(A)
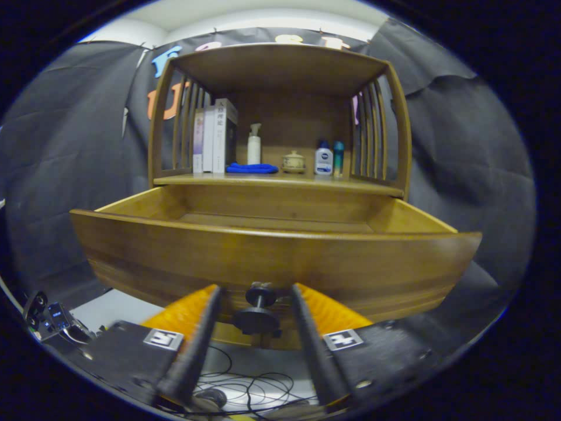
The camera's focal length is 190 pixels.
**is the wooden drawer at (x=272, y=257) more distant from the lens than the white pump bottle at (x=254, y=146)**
no

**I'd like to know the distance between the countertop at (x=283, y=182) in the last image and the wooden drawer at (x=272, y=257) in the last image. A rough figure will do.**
0.22 meters

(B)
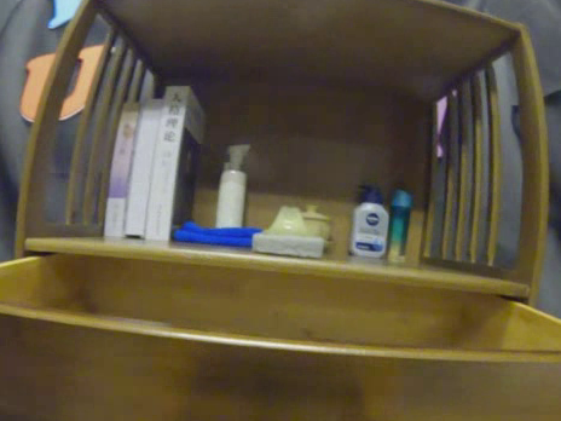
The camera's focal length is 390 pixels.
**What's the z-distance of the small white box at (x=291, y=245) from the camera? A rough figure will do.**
0.38 meters

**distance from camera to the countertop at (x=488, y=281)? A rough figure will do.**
0.35 meters

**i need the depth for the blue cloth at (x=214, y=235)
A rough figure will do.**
0.54 meters

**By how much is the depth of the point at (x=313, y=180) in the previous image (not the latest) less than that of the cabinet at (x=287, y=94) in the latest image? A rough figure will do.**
0.34 meters

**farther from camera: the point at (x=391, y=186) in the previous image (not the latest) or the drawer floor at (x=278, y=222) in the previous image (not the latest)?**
the drawer floor at (x=278, y=222) in the previous image (not the latest)

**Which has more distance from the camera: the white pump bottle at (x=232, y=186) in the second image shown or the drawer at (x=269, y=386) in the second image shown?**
the white pump bottle

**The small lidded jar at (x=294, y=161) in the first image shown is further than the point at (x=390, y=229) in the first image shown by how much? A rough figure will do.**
0.24 meters

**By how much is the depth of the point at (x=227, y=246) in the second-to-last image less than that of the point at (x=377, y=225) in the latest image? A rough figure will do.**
0.53 meters

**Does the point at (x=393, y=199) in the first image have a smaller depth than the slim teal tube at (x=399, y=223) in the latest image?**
yes

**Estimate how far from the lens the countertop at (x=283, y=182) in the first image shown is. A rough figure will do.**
0.33 meters

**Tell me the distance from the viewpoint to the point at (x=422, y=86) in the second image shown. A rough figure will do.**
0.65 meters

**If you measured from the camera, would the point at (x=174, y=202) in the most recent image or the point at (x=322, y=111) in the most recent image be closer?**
the point at (x=174, y=202) in the most recent image

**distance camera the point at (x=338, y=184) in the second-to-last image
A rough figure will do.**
0.34 meters

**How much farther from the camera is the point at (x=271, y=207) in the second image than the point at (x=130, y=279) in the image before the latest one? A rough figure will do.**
0.56 meters

